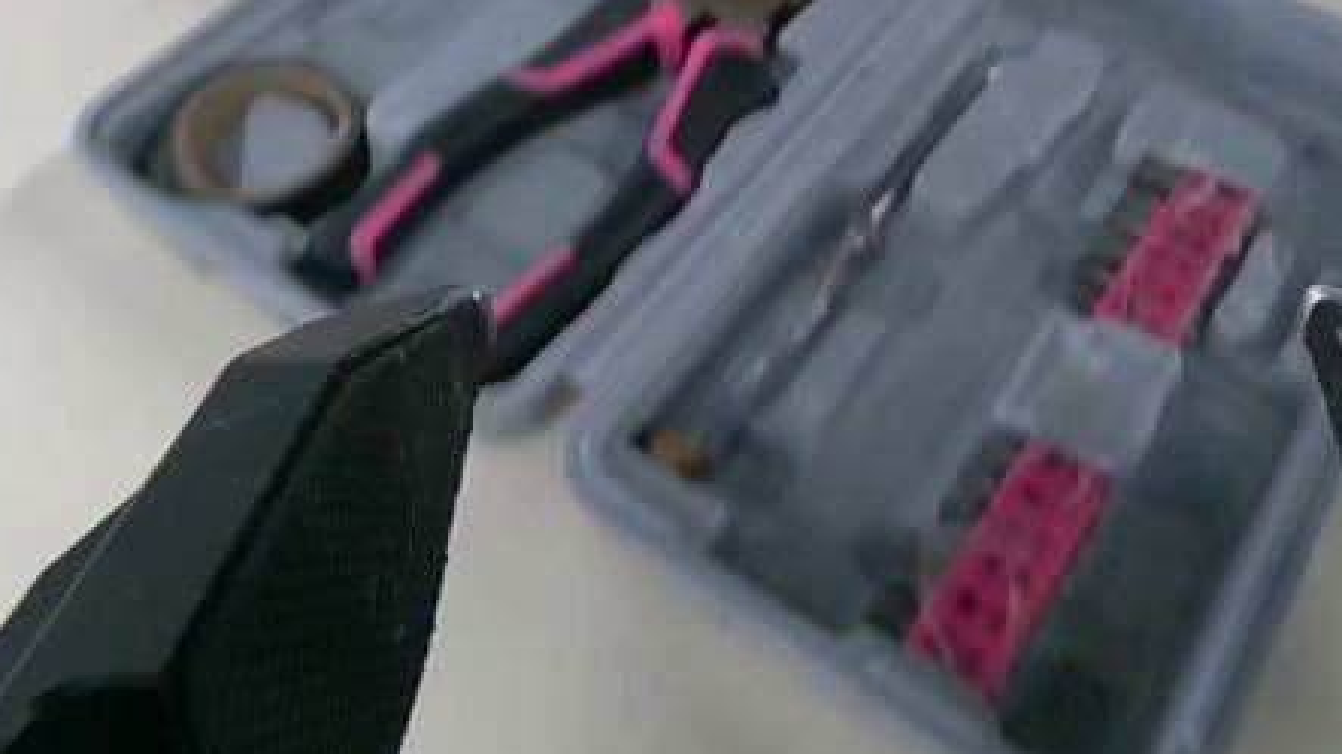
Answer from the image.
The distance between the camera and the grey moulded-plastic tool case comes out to 11.1 in.
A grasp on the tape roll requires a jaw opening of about 1.6 in.
